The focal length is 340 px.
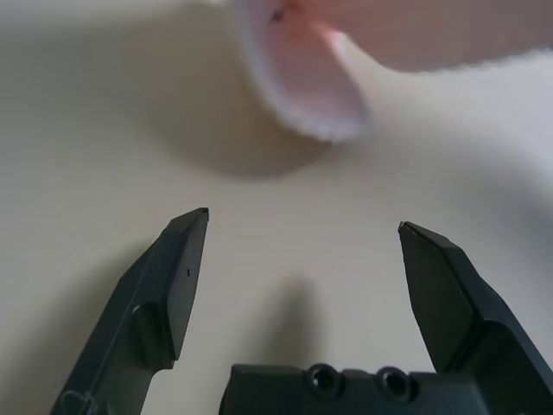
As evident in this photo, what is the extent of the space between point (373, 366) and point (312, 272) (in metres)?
0.045

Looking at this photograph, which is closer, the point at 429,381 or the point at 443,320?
the point at 429,381

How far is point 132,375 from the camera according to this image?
0.075 meters

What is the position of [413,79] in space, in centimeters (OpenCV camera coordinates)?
(11.2, -10.6, 27.8)

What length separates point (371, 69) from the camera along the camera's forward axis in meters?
0.266

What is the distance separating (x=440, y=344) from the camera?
94 millimetres

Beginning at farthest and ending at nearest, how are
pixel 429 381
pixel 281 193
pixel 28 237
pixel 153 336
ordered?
1. pixel 281 193
2. pixel 28 237
3. pixel 153 336
4. pixel 429 381

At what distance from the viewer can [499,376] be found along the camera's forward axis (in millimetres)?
77

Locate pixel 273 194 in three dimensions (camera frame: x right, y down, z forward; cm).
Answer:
(-0.2, -0.8, 17.2)

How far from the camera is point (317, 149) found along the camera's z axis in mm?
200

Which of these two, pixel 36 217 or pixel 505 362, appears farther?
pixel 36 217

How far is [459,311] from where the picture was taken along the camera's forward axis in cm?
8.6

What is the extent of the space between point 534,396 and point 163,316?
8.1 cm

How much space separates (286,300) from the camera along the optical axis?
143mm

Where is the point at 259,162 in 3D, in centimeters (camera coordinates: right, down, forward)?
(-0.9, -2.5, 18.1)

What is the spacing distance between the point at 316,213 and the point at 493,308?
0.330ft

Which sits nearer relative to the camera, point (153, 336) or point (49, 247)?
point (153, 336)

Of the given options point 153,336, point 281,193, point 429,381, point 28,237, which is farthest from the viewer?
point 281,193

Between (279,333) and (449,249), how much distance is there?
71 mm

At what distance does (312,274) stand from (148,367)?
8.4 centimetres

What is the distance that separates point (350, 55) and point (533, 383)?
25.4 centimetres

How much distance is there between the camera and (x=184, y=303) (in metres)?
0.096

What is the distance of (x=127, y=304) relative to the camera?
0.076 meters
